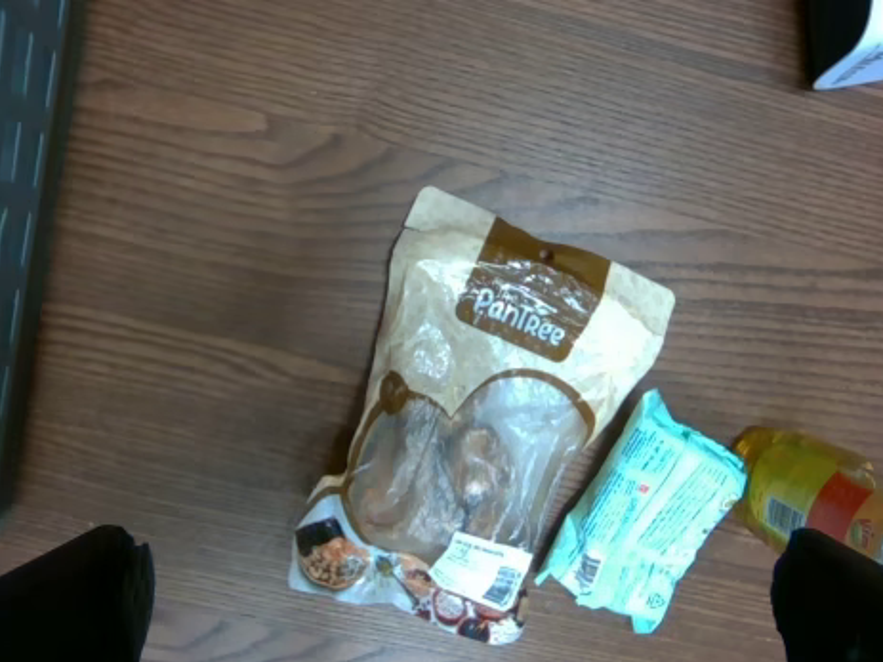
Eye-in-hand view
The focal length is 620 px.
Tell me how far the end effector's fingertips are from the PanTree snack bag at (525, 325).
245 millimeters.

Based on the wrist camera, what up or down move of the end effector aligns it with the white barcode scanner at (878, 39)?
Up by 75 millimeters.

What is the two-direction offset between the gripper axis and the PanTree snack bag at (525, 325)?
Right by 44 millimeters and down by 64 millimeters.

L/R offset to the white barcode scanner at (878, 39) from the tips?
Right by 209 millimeters.

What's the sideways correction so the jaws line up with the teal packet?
Right by 121 millimeters.

